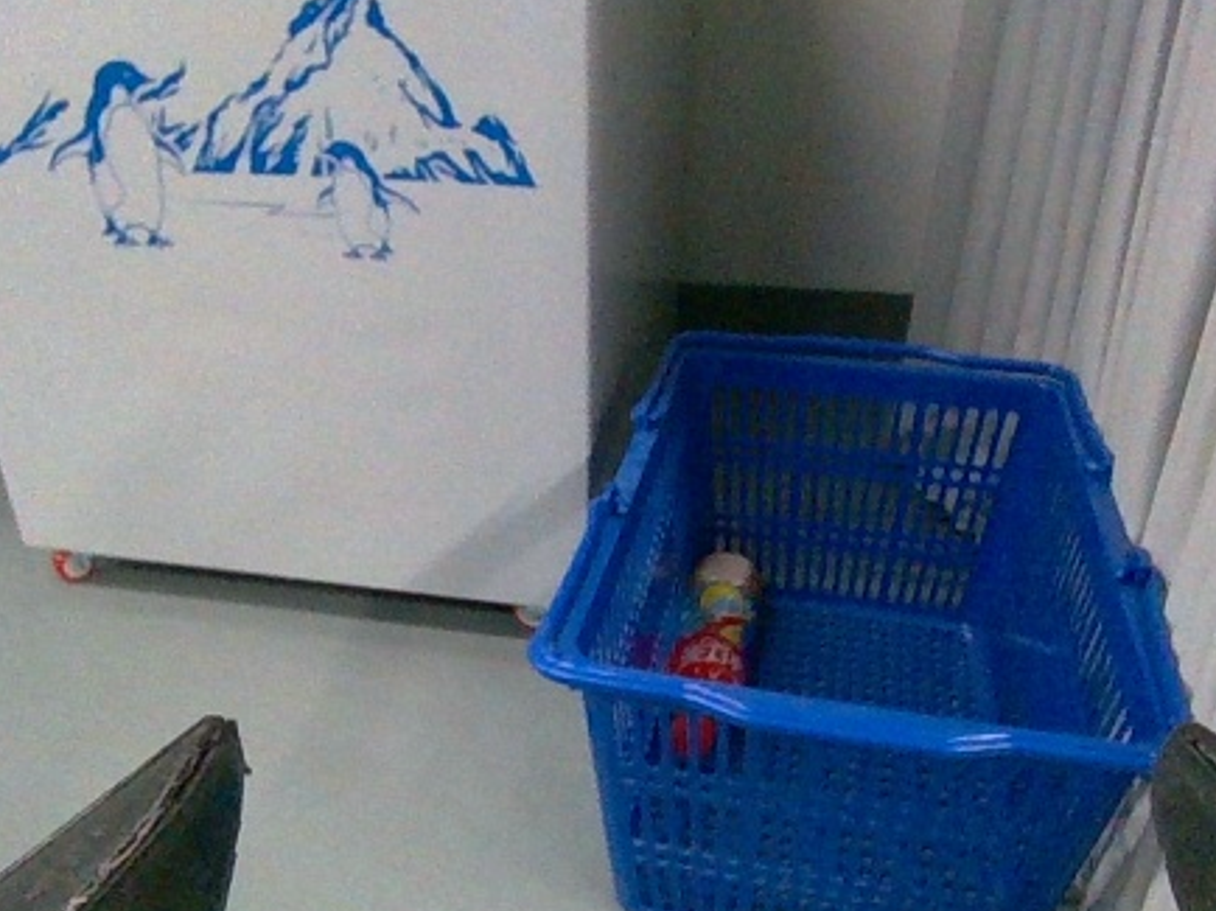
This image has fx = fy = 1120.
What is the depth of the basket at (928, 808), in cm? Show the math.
Actual size ~ 33.2 cm
Edges: (558, 592), (1186, 707)
Apparent size = sqrt((1186 - 558)**2 + (707 - 592)**2) = 638 px
Distance from the camera = focal length * actual size / apparent size = 1120 * 33.2 / 638 = 58.3 cm
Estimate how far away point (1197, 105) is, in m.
0.578
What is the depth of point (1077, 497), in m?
0.735
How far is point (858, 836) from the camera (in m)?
0.641
